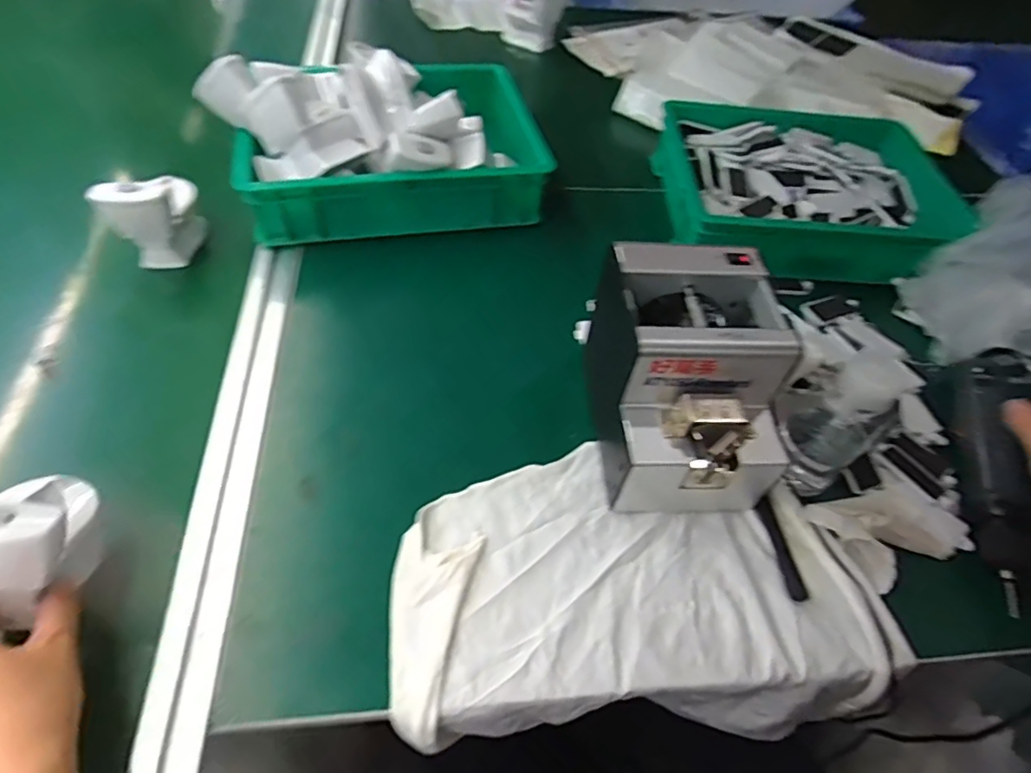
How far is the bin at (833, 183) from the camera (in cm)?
75.0
